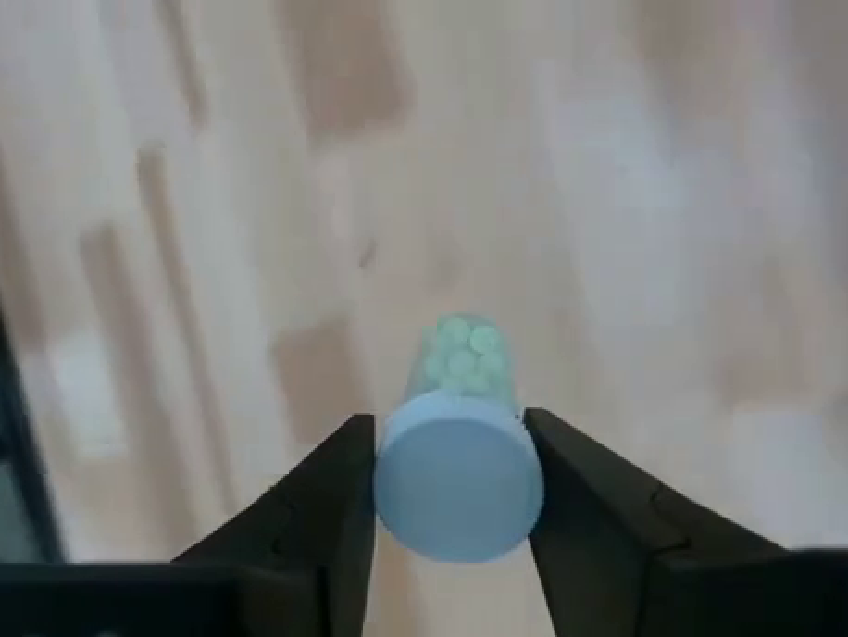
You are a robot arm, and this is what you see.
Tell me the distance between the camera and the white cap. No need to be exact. 9 centimeters
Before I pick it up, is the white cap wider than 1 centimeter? yep
